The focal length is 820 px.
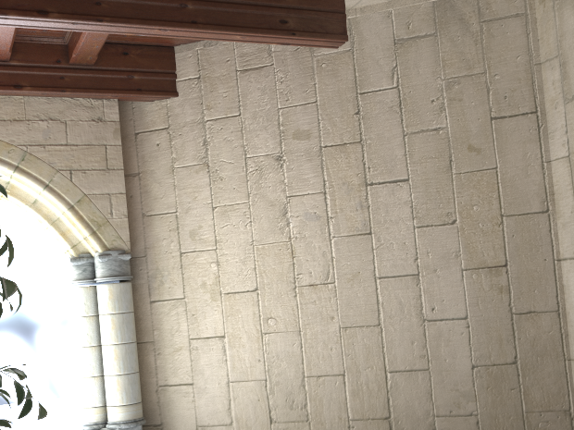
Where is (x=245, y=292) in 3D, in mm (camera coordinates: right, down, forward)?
(-313, 594, 6265)

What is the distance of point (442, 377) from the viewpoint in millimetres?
5650

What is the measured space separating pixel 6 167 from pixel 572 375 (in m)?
4.27

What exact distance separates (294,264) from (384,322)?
2.66ft

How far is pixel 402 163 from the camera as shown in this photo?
5880mm

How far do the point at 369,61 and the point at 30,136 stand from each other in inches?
101

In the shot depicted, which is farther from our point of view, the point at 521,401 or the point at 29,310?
the point at 29,310

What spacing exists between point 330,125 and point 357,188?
515 millimetres

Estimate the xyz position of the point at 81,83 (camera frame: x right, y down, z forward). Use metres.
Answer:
(-1.52, -0.97, 6.33)

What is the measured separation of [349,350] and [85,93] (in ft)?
8.97

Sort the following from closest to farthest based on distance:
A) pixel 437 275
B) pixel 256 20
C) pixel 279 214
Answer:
pixel 256 20, pixel 437 275, pixel 279 214

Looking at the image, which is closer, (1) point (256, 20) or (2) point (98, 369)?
(1) point (256, 20)

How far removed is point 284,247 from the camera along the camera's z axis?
6.17m

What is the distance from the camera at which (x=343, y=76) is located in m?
6.10

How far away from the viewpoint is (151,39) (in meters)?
6.44

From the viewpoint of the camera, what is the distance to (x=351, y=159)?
237 inches

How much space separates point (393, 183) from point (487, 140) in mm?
725

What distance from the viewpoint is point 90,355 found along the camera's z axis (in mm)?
6323

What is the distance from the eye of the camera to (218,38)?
5.31m

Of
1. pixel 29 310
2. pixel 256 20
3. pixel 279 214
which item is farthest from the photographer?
pixel 29 310

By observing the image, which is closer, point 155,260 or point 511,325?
point 511,325

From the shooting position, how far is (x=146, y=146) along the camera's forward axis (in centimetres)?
668

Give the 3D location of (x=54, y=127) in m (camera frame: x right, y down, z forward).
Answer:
(-1.73, -0.65, 6.34)
